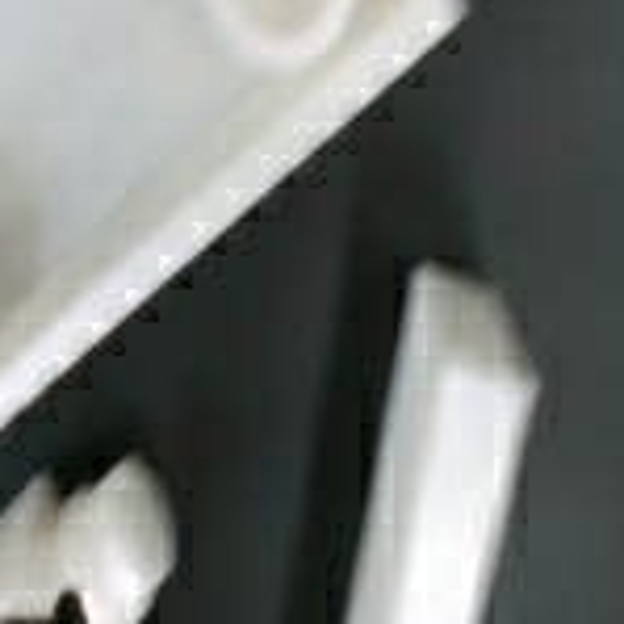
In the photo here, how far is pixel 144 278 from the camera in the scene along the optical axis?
0.159m

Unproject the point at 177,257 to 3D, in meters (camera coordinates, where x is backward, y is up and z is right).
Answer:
(-0.159, 0.007, -0.032)

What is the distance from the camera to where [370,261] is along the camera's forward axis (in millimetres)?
169

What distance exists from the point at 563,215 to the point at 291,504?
0.085 m

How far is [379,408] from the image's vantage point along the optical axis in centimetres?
17.9

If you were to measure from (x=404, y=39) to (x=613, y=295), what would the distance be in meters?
0.072

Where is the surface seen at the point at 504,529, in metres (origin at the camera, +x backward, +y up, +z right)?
(-0.191, -0.036, 0.056)

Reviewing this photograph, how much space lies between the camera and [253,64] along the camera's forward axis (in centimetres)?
15.6

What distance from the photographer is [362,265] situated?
0.169m

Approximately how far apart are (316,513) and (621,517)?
90 mm

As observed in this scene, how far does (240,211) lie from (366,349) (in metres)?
0.040

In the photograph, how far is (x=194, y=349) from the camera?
17.3cm

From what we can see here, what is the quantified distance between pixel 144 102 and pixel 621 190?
0.120 meters

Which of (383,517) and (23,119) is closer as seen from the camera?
(23,119)

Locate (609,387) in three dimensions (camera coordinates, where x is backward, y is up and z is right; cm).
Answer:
(-18.1, -1.2, 8.2)

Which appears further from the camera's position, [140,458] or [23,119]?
[140,458]

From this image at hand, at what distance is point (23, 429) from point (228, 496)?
5.4cm

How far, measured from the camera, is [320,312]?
171 millimetres

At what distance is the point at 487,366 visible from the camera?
0.498ft

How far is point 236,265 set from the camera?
6.59 inches
